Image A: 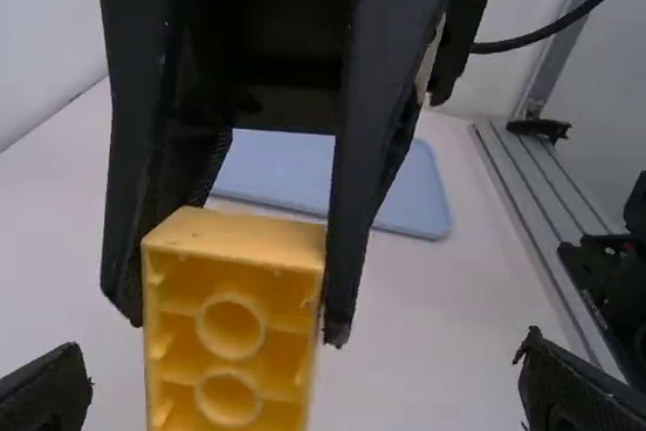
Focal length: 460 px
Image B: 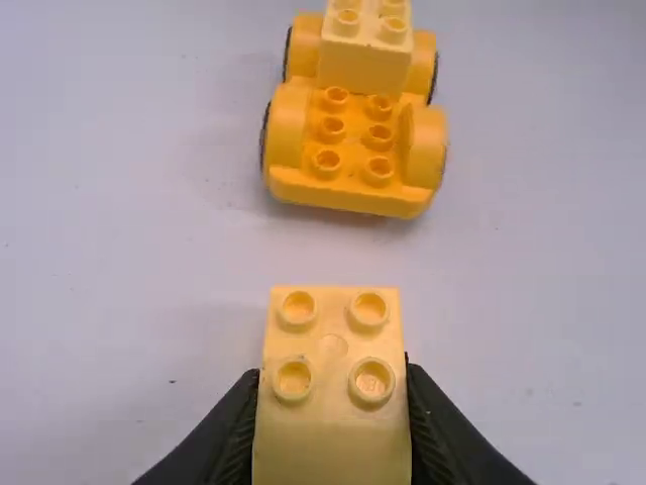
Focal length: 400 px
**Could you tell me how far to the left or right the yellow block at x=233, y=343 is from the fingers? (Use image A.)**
1.4 centimetres to the left

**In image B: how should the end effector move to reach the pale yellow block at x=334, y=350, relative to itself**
0.0 centimetres to the right, 1.1 centimetres up, 0.1 centimetres forward

